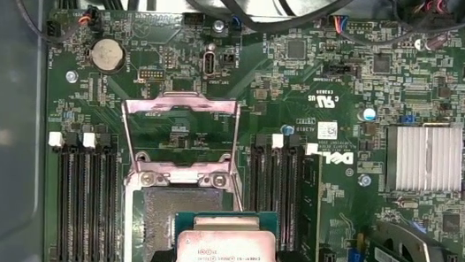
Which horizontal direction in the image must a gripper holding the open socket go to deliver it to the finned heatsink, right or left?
Right.
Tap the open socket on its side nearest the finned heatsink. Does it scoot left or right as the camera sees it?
Left.
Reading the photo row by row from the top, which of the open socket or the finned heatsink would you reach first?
The finned heatsink.
